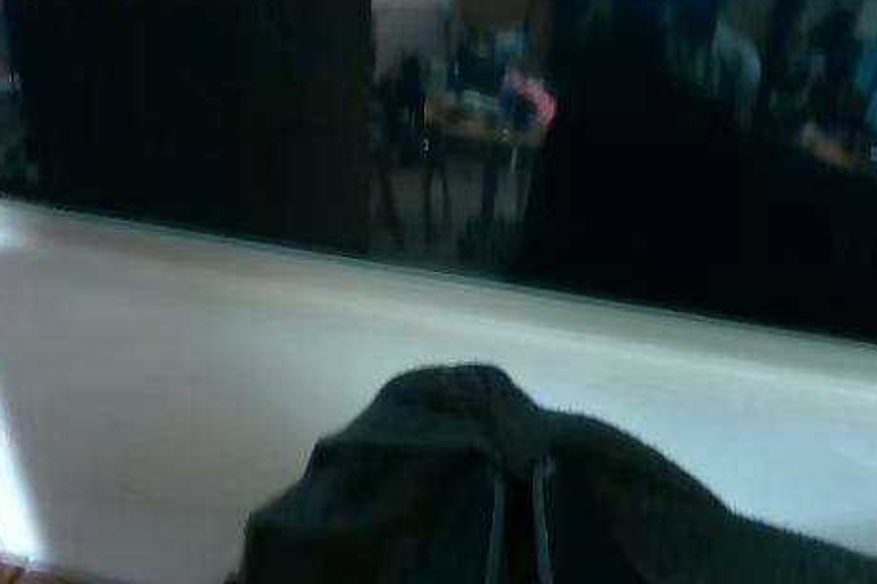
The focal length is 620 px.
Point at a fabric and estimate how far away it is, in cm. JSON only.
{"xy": [417, 19], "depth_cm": 43.8}
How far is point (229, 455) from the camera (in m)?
0.533
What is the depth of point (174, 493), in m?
0.563
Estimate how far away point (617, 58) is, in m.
0.424
